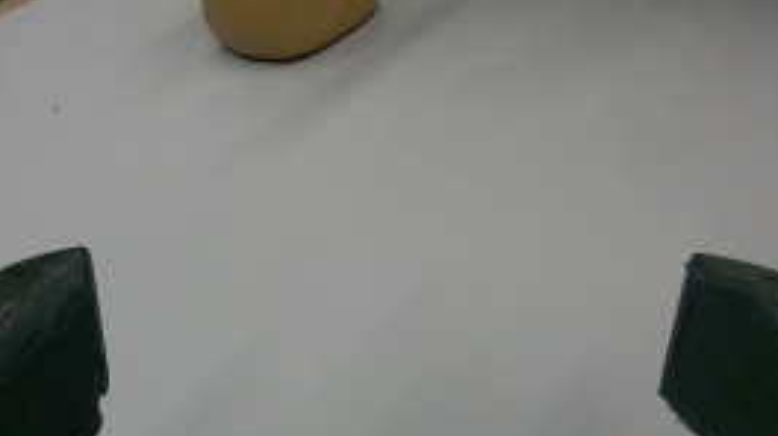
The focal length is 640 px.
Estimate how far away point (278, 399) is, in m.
0.16
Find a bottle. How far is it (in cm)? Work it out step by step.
Location: (290, 1)
Edge pixels: (204, 7), (375, 7)
Size in pixels = 375 - 204 = 171 px
Real size ≈ 7.7 cm
Distance from the camera = focal length · real size / size in pixels = 640 · 7.7 / 171 = 28.8 cm
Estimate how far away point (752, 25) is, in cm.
25.2
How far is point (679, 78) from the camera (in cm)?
23.3
